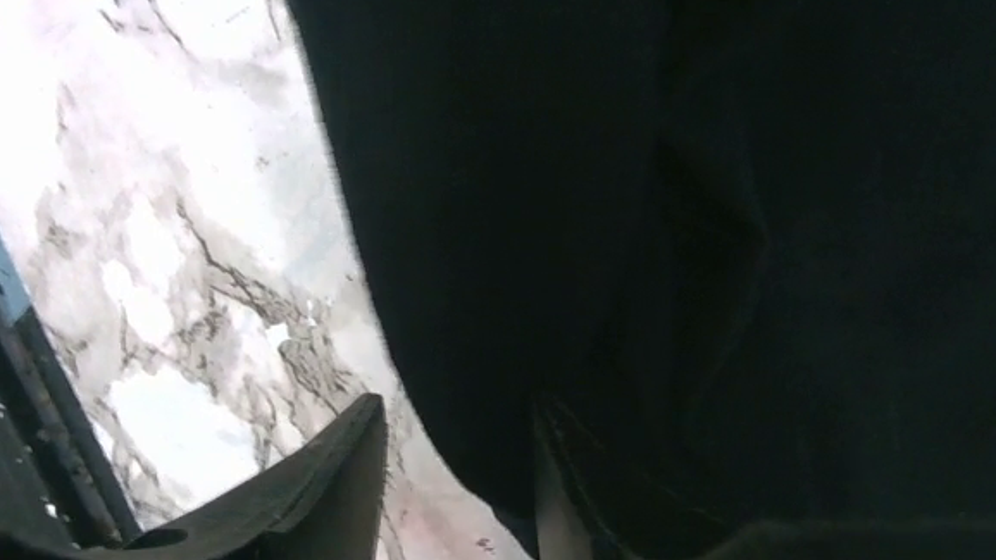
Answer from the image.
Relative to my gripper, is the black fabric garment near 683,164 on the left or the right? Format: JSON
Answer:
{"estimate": "right"}
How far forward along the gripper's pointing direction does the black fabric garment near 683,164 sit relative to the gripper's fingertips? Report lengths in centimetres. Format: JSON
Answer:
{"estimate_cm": 3.5}
